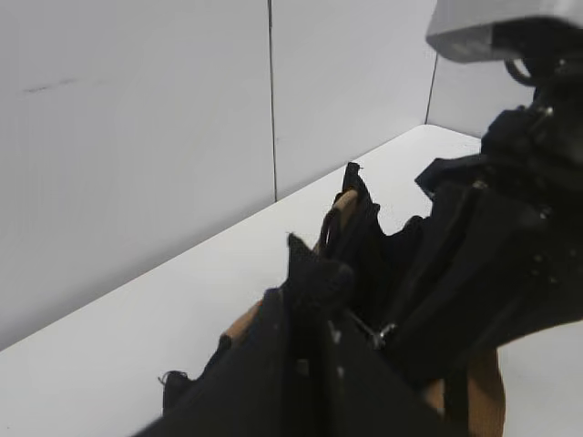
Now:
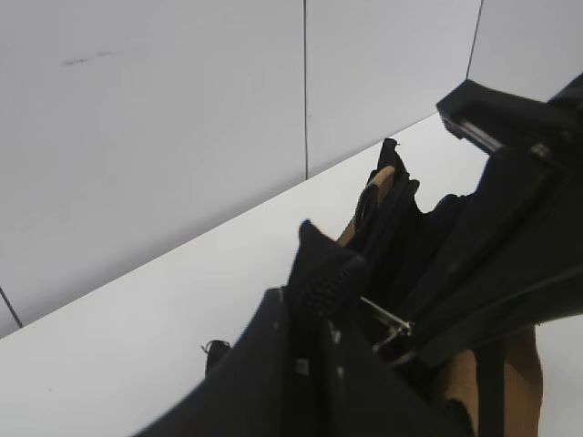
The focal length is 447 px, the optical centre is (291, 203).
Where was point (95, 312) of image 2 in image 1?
[58, 343]
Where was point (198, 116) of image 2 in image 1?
[164, 141]
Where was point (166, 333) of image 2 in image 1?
[132, 363]
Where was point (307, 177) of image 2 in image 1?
[277, 199]
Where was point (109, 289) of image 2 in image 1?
[74, 318]
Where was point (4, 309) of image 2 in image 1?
out of view
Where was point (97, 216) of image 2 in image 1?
[60, 243]
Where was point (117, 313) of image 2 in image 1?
[82, 343]
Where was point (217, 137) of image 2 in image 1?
[184, 161]
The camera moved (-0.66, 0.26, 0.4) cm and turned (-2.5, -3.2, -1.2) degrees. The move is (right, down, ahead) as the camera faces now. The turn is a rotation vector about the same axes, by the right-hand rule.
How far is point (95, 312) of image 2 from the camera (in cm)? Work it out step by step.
In image 1: (58, 343)
Lens distortion: small
Without the rotation = (58, 343) rotated by (2.5, 3.2, 1.2) degrees = (89, 314)
Parallax in x = 89 - 95 = -6 px, too small to triangulate
Depth ≈ 40.0 cm
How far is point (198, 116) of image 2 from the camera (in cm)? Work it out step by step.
In image 1: (164, 141)
Lens distortion: small
Without the rotation = (164, 141) rotated by (2.5, 3.2, 1.2) degrees = (191, 120)
Parallax in x = 191 - 198 = -7 px, too small to triangulate
Depth ≈ 43.8 cm
